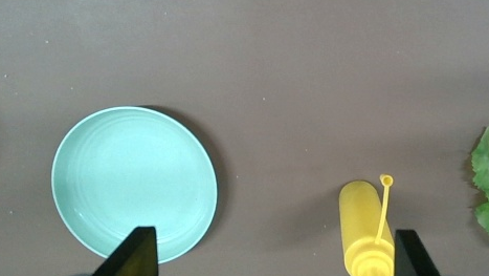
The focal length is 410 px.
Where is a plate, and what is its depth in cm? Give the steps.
Location: (130, 168)
Endpoints: (51, 174), (216, 192)
Apparent size = √((216 − 51)² + (192 − 174)²) = 166 px
Real size ≈ 19.7 cm
Depth = focal length × real size / apparent size = 410 × 19.7 / 166 = 48.7 cm
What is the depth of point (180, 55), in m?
0.473
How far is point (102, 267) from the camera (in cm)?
12.0
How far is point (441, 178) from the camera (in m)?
0.487
